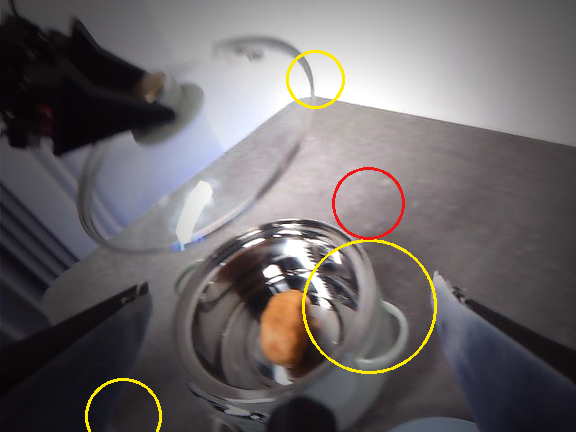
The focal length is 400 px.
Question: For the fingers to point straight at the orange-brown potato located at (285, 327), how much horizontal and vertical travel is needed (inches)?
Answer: Translate 0.4 inches left and 8.3 inches down.

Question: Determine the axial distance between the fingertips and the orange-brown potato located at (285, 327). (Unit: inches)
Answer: It's 10.5 inches.

